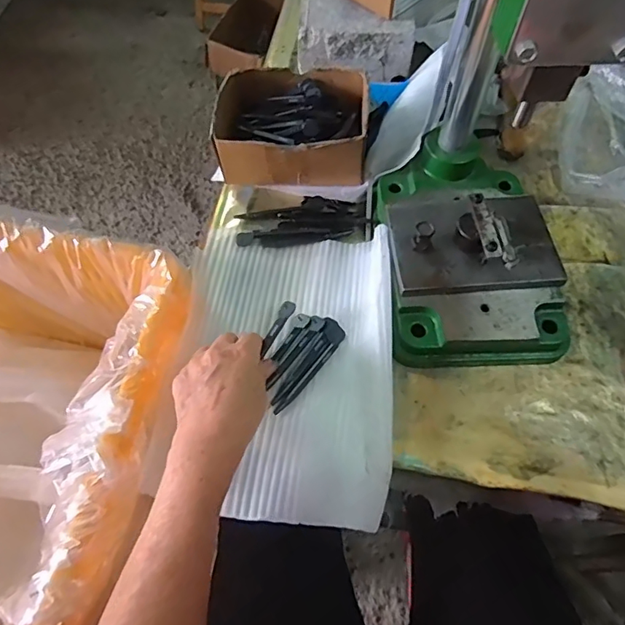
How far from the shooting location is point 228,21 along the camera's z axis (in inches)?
51.02

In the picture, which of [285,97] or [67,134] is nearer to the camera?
[285,97]

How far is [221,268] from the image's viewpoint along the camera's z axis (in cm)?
51.4

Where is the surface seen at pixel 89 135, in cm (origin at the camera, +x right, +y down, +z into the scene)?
(-60.4, -48.0, 133.2)

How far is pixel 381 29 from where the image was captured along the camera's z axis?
1.922 ft

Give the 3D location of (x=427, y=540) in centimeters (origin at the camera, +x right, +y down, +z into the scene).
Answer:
(11.2, 22.2, 51.0)

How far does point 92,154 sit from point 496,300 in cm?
120.0

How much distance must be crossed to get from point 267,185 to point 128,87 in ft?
3.647

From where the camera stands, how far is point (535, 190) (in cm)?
57.2

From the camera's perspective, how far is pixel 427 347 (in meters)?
0.452

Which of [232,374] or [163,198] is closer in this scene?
[232,374]

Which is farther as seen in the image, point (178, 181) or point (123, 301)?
point (178, 181)

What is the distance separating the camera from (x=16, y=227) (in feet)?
1.606

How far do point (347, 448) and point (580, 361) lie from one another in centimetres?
23.6

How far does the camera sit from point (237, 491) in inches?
16.16

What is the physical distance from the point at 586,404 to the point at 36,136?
142.1 centimetres

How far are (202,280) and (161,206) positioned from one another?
0.800 meters

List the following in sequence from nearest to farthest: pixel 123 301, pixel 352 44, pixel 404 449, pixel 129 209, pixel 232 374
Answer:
pixel 232 374, pixel 404 449, pixel 123 301, pixel 352 44, pixel 129 209

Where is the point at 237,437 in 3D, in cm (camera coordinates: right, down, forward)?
(-5.4, 8.8, 36.4)

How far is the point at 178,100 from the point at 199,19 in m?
0.339

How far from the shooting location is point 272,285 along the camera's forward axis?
510mm

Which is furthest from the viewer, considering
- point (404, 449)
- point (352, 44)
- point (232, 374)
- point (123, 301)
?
point (352, 44)

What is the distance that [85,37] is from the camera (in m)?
1.509
